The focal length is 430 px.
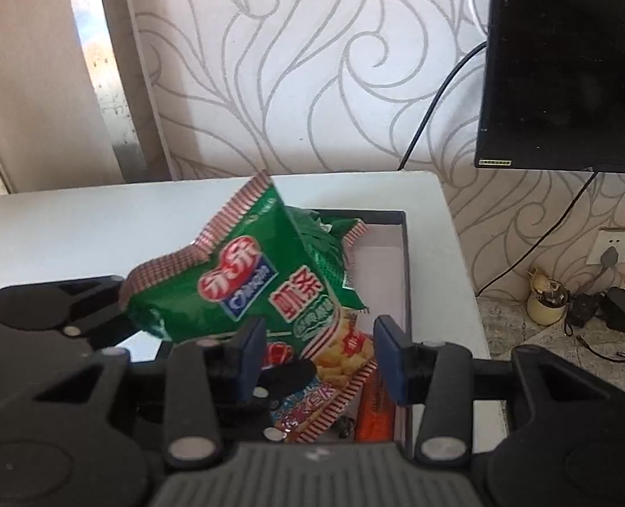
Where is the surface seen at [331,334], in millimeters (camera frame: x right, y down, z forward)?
(10, 43, 225)

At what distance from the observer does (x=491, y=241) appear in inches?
27.11

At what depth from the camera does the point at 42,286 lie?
0.191m

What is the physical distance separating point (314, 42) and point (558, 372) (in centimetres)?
51.1

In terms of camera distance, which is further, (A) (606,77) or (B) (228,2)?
(B) (228,2)

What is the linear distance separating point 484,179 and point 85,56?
1.950 ft

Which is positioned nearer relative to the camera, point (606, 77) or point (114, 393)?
point (114, 393)

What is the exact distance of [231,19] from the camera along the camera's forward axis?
482 mm

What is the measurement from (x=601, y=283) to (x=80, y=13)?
3.266 ft

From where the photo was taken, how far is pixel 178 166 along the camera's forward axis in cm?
64.9

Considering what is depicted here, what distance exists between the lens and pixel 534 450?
53mm

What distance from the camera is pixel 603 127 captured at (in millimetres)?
436

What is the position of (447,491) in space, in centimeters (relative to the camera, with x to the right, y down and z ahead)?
(1.7, 3.2, 4.8)

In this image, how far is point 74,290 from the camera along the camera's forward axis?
0.202 metres

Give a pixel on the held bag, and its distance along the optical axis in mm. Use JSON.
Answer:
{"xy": [255, 293], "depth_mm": 201}

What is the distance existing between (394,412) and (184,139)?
0.505 meters

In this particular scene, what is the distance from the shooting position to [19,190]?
0.653 m

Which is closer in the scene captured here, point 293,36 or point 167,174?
point 293,36

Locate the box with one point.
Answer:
[402,270]
